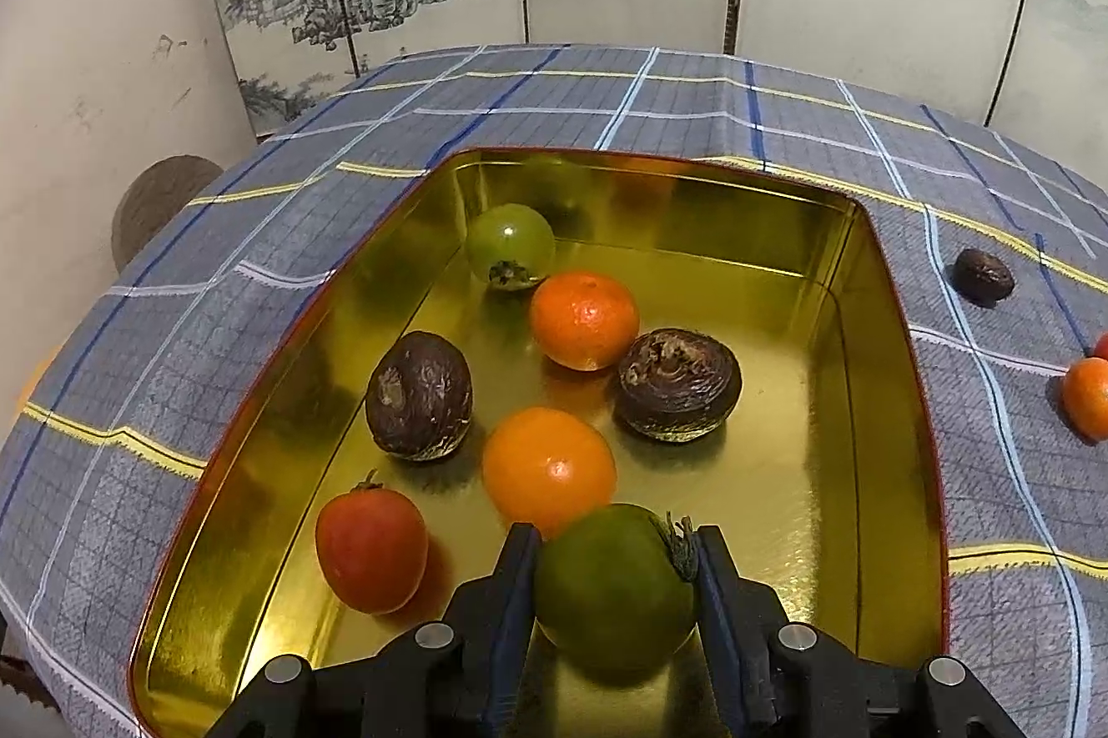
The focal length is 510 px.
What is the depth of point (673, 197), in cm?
20.1
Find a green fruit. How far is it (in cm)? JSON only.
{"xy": [511, 241], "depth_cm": 18.6}
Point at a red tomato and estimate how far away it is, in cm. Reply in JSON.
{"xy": [371, 542], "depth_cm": 11.6}
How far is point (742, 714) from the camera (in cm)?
6.3
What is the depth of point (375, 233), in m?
0.160
